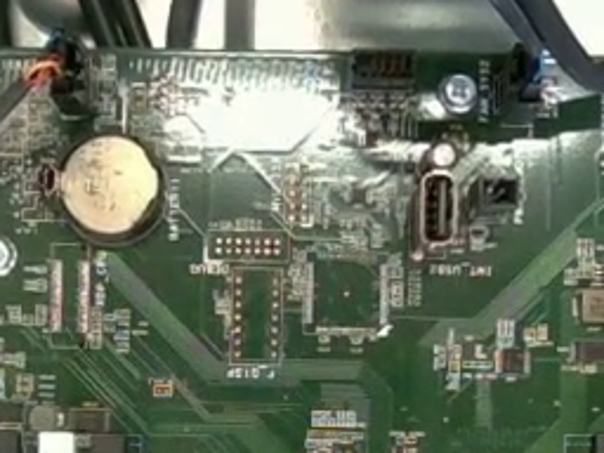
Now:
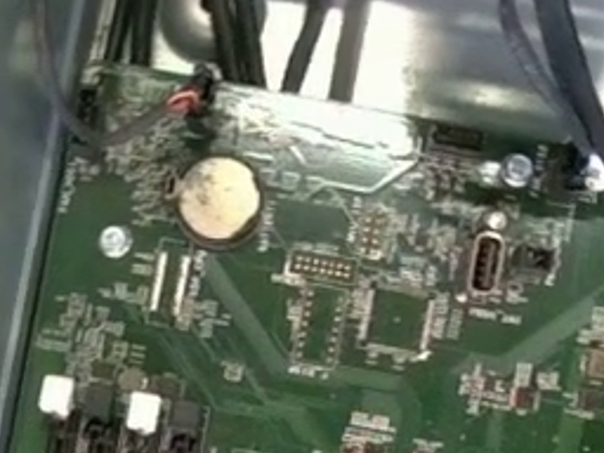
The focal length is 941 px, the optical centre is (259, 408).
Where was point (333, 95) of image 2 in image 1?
[230, 43]
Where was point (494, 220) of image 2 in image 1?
[440, 156]
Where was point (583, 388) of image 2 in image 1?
[580, 337]
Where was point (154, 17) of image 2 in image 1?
out of view
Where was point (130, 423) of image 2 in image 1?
out of view
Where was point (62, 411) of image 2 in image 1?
out of view
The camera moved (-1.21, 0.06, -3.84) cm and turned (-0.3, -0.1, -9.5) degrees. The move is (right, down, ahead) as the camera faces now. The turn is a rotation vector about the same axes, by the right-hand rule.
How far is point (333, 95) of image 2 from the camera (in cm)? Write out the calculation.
Match in image 1: (230, 43)
Lens distortion: small
With the camera's turn undone = (230, 43) rotated by (0.3, 0.1, 9.5) degrees = (293, 38)
Disparity in y = 38 - 95 = -57 px
Pixels from centre = 38 - 408 = -370 px
Depth = (focal length · move down - pixels from centre · move ahead) / disparity = (941 · 0.06 - (-370) · (-3.84)) / (-57) = (56.46 - 1420.8) / (-57) = -1364.34 / (-57) = 23.9 cm
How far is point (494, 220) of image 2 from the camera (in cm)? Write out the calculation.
Match in image 1: (440, 156)
Lens distortion: small
With the camera's turn undone = (440, 156) rotated by (0.3, 0.1, 9.5) degrees = (482, 184)
Disparity in y = 184 - 220 = -36 px
Pixels from centre = 184 - 408 = -224 px
Depth = (focal length · move down - pixels from centre · move ahead) / disparity = (941 · 0.06 - (-224) · (-3.84)) / (-36) = (56.46 - 860.16) / (-36) = -803.7 / (-36) = 22.3 cm
